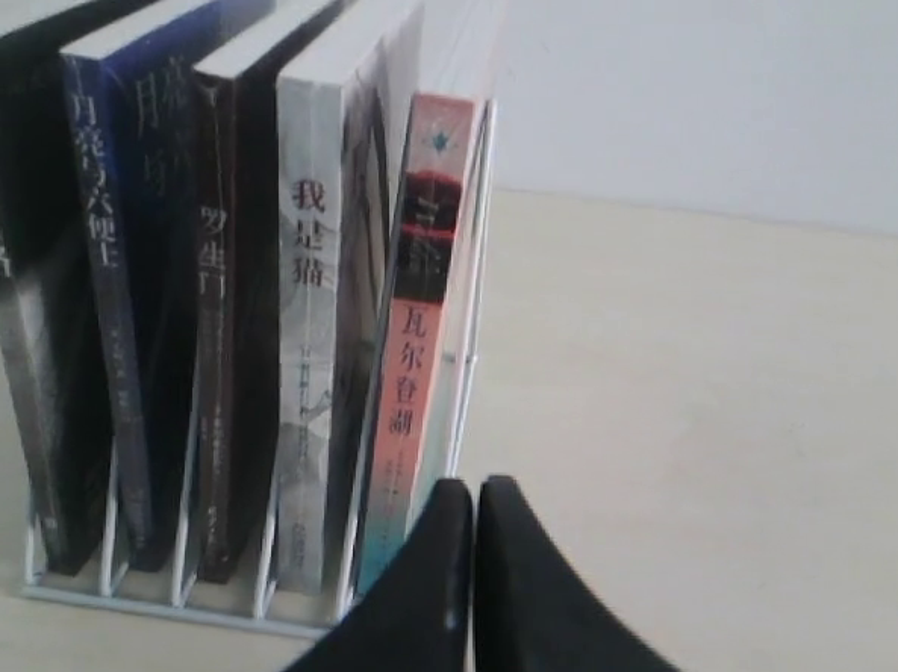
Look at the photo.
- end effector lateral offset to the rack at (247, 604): Left 9.6 cm
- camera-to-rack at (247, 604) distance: 31.7 cm
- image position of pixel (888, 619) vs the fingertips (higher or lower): Lower
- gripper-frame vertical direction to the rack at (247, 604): Down
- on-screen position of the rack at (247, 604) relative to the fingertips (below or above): Below
